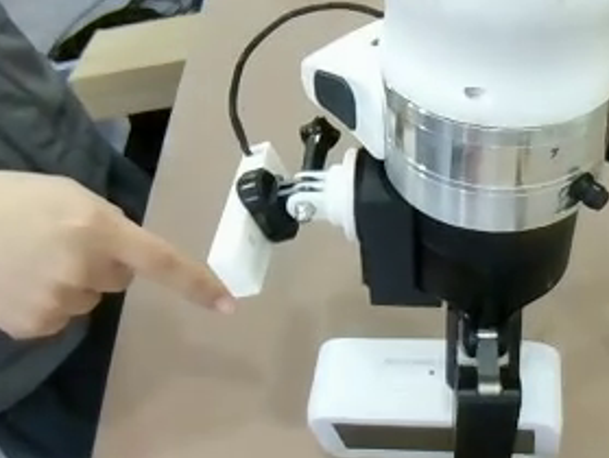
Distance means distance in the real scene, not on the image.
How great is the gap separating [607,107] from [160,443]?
1.186ft

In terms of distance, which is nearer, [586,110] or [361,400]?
[586,110]

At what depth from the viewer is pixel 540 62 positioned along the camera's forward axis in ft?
0.765

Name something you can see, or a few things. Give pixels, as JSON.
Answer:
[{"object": "bare clock", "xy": [433, 400]}]

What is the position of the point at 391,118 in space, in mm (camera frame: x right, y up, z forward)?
(31, 39, 279)

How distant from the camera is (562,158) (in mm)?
259

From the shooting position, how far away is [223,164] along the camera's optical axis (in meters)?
0.615

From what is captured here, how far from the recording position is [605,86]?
0.248 metres

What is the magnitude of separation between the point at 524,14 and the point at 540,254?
11.2cm

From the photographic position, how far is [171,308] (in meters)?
0.554

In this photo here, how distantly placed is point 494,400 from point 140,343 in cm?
29.9

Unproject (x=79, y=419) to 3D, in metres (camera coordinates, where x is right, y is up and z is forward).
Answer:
(-0.242, -0.199, 0.806)

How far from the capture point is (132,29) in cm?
184.3

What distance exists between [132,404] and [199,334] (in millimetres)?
67

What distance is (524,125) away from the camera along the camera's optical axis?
0.814ft

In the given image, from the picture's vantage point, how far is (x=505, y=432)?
1.092ft

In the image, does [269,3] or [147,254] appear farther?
[269,3]

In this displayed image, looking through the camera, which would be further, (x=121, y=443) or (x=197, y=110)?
(x=197, y=110)
